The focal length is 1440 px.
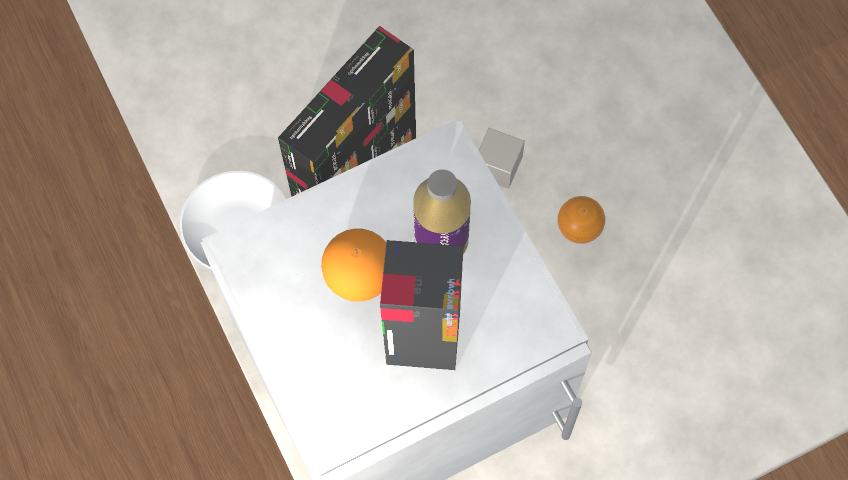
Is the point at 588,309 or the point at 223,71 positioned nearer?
the point at 588,309

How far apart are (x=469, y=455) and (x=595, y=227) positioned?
347 millimetres

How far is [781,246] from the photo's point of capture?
1899mm

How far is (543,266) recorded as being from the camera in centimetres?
160.0

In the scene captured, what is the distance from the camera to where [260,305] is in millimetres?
1586

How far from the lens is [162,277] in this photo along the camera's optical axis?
9.259ft

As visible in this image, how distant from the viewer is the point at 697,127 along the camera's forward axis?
1.964m

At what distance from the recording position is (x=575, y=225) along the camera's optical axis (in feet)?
6.091

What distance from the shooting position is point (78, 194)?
2.888 m

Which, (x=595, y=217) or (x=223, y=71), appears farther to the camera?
(x=223, y=71)

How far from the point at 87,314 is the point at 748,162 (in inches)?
55.35

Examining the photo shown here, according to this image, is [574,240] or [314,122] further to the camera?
[574,240]

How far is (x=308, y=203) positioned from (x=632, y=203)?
503 millimetres

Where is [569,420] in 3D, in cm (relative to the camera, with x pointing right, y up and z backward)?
(16.8, -20.8, -166.3)

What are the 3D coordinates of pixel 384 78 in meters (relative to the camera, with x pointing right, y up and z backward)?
(-0.046, 0.186, -1.663)

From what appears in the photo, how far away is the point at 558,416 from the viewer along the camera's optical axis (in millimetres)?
1743

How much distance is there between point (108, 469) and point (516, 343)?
1348mm
